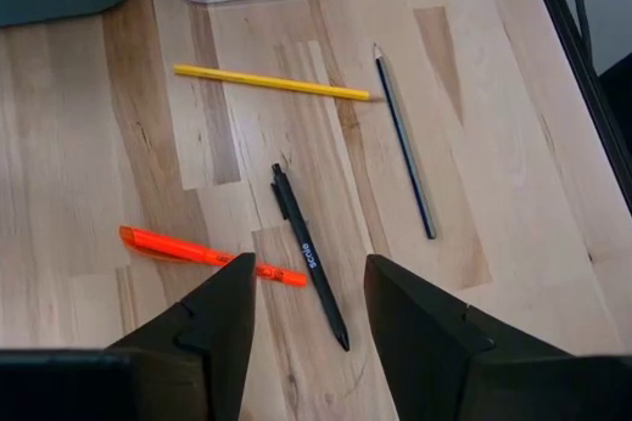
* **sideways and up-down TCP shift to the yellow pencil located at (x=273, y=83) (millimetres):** left by 18; up by 39
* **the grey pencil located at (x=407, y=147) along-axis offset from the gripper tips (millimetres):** 225
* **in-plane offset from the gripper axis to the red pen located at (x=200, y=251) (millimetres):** left by 69; down by 73
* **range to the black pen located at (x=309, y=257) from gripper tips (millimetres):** 181
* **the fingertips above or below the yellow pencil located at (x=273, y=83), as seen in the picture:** below
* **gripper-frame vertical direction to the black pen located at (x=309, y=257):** down
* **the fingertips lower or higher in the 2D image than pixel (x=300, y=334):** higher
